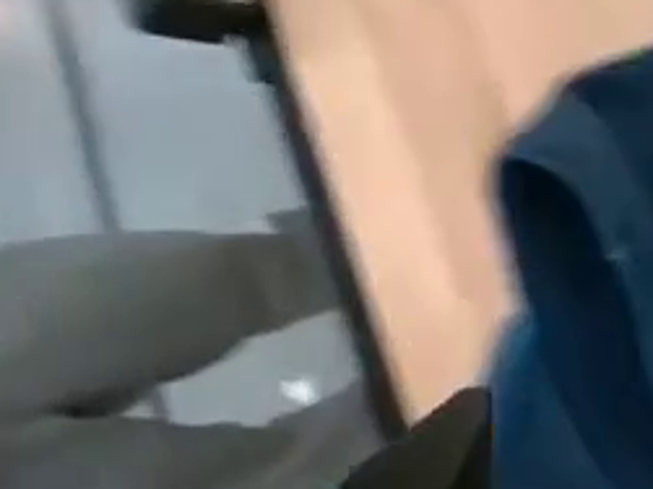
the spot at pixel (500, 469) depth (from camera):
23.1 cm
depth at the spot at pixel (417, 277):
32.1 cm
est. distance the spot at pixel (204, 310) to the spot at pixel (352, 282):
56.0 cm
depth reading for the spot at pixel (586, 146):
19.1 cm
measured depth of the spot at pixel (373, 230):
33.8 cm
the spot at pixel (204, 310) observed depth:
89.3 cm
the spot at pixel (352, 282) camera depth:
35.0 cm
viewer distance to the spot at pixel (123, 357):
82.7 cm
